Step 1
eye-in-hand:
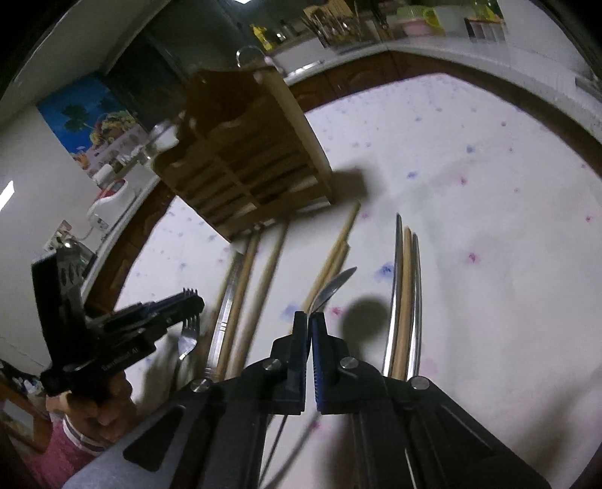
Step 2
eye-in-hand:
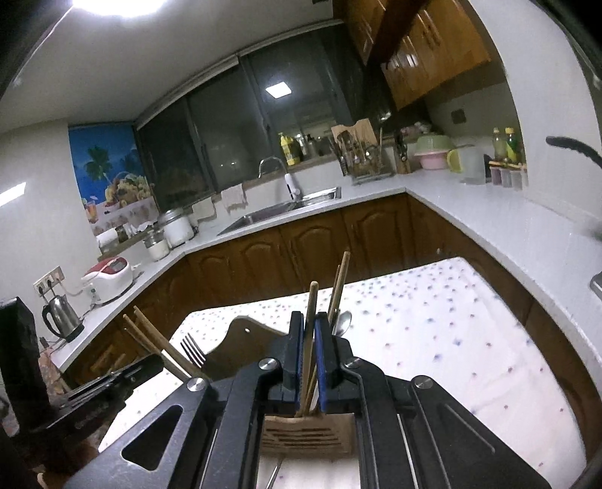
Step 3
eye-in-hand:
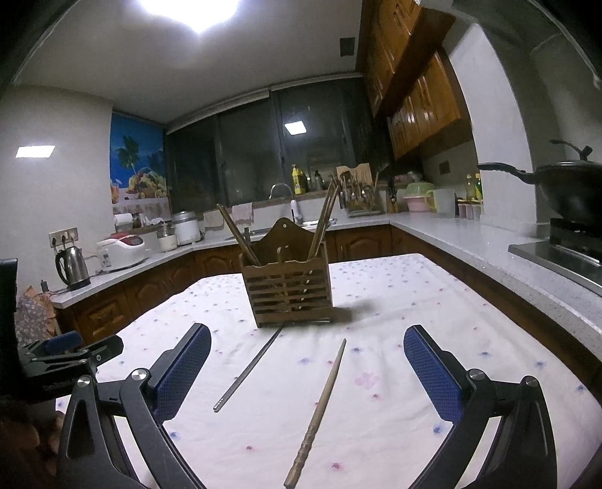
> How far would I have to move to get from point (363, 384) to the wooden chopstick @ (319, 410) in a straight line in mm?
Approx. 59 millimeters
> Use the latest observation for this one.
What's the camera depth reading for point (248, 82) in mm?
Approx. 1717 millimeters
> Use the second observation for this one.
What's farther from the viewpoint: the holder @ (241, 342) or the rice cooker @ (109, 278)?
The rice cooker
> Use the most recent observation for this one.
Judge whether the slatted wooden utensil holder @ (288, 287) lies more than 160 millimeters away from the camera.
Yes
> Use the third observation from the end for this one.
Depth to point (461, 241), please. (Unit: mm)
Approx. 129 millimeters
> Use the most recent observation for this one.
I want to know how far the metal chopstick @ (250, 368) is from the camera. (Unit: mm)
Approx. 286 millimeters
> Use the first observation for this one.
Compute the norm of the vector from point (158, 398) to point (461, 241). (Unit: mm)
Approx. 305 millimeters
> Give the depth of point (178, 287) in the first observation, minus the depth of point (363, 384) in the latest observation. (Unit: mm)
45 millimeters
